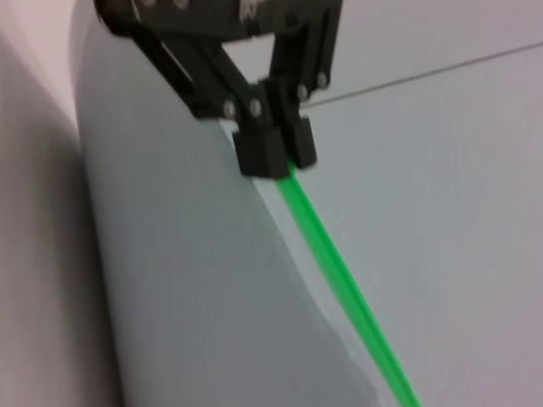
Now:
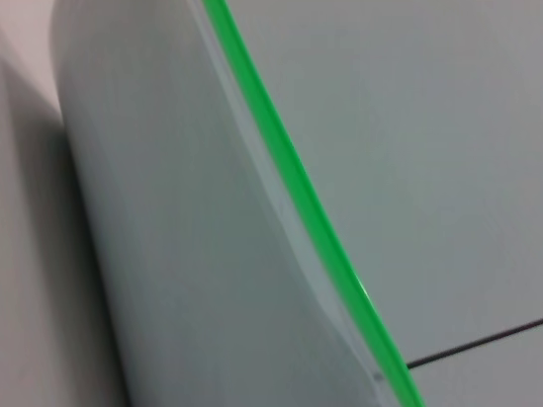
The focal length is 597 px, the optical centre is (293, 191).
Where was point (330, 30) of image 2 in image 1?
[384, 189]
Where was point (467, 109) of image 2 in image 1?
[527, 285]
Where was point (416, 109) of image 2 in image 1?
[473, 281]
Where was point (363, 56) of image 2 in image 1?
[417, 219]
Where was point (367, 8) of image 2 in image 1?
[422, 169]
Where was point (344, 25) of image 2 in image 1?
[398, 184]
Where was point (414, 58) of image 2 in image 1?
[471, 225]
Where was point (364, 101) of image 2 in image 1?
[418, 267]
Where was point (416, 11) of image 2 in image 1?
[473, 175]
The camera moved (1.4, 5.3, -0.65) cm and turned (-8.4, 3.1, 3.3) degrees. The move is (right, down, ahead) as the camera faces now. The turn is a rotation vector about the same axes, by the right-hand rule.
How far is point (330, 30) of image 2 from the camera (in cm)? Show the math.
Same point in image 1: (384, 189)
Lens distortion: small
With the camera's turn undone = (384, 189) rotated by (8.4, -3.1, -3.3) degrees = (349, 97)
Disparity in y = 97 - 30 = 67 px
Pixels from centre = 97 - 191 = -94 px
Depth = (focal length * move down - pixels from centre * move ahead) / disparity = (597 * 5.3 - (-94) * (-0.65)) / 67 = (3164.1 - 61.1) / 67 = 3103 / 67 = 46.3 cm
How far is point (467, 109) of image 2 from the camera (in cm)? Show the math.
Same point in image 1: (527, 285)
Lens distortion: small
With the camera's turn undone = (527, 285) rotated by (8.4, -3.1, -3.3) degrees = (491, 184)
Disparity in y = 184 - 109 = 75 px
Pixels from centre = 184 - 191 = -7 px
Depth = (focal length * move down - pixels from centre * move ahead) / disparity = (597 * 5.3 - (-7) * (-0.65)) / 75 = (3164.1 - 4.55) / 75 = 3159.55 / 75 = 42.1 cm
